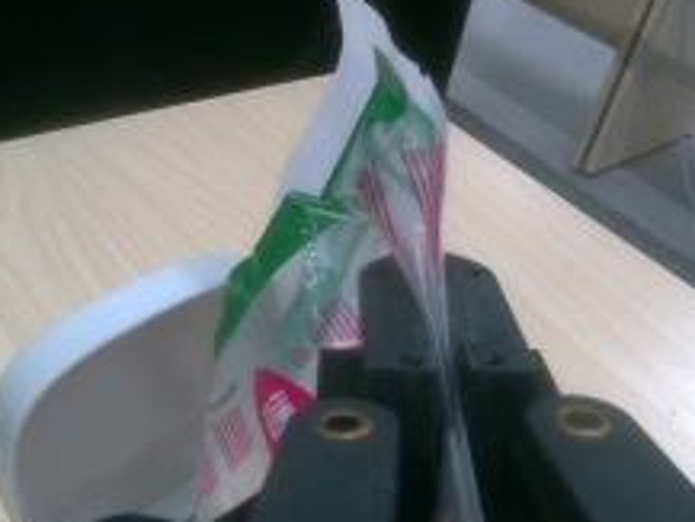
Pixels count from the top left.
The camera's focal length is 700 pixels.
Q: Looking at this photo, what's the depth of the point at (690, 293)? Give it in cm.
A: 47.4cm
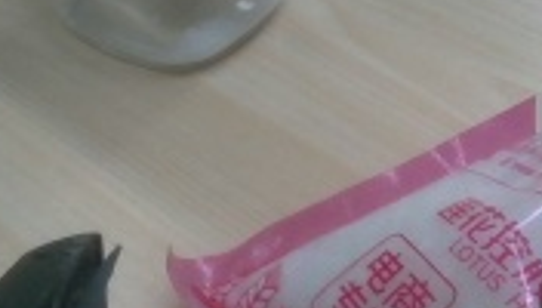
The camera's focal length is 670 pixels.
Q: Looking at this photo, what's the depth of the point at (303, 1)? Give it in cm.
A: 26.3cm
